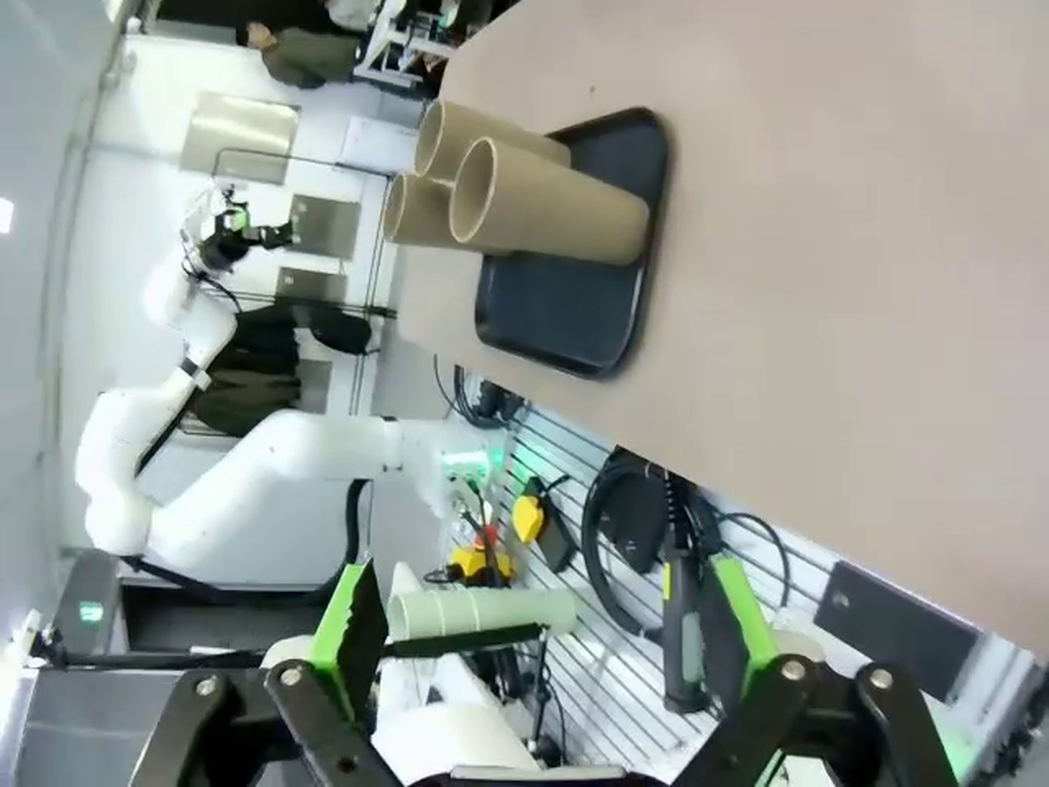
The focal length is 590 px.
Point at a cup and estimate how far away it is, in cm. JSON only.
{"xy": [515, 200], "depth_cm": 42.5}
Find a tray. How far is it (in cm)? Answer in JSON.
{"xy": [563, 312], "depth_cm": 61.5}
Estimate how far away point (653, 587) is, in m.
0.667
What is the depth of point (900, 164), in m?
0.290
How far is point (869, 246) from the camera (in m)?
0.313
